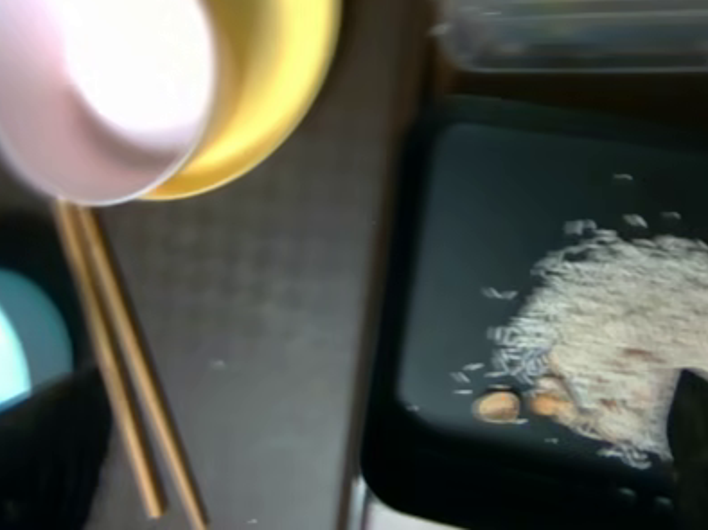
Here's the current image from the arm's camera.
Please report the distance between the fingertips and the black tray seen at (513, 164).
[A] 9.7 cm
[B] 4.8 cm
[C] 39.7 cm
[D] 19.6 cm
D
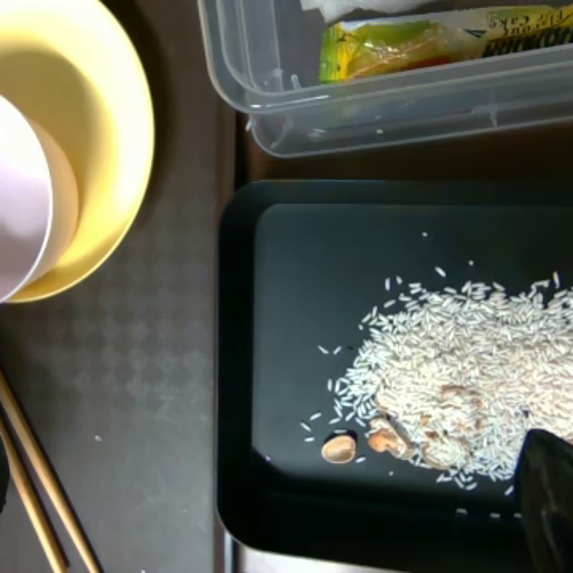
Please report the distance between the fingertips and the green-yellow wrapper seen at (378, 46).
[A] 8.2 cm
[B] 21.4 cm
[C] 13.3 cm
B
